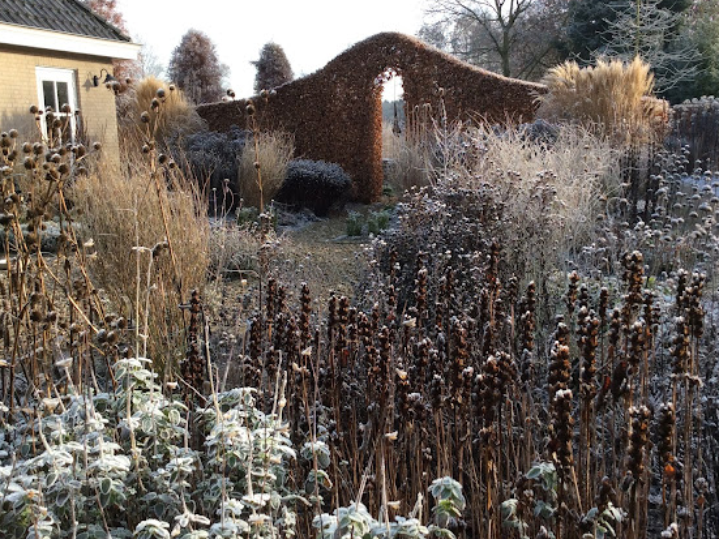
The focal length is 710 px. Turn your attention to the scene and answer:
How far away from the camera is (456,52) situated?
26970mm

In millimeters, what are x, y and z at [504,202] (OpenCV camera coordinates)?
(1119, -514, 5489)

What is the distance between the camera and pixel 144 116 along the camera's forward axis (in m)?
2.80

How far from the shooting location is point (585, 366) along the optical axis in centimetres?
164

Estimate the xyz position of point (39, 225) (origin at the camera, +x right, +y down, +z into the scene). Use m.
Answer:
(-1.12, -0.16, 2.49)

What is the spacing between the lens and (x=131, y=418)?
6.41 ft

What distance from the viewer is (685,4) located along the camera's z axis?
69.9ft

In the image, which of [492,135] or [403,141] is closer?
[492,135]

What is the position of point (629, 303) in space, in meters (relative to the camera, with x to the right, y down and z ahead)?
(0.79, 0.10, 2.09)

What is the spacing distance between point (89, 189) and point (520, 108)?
10250 mm

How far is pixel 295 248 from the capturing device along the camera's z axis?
8.20m

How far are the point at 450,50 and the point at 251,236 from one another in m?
22.9

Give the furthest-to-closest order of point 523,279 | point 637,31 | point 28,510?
point 637,31, point 523,279, point 28,510

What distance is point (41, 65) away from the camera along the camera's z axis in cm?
1239

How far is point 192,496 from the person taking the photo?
2.14 m

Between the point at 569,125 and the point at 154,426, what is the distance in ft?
30.3

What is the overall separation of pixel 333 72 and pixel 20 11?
5597 millimetres

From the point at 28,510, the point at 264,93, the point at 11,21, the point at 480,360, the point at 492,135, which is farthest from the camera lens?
the point at 11,21

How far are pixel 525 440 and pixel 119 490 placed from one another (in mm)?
1246

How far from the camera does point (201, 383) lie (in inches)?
109

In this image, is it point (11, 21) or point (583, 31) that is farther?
point (583, 31)

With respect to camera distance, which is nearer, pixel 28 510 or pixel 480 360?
pixel 28 510

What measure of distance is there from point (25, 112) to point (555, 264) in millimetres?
10167
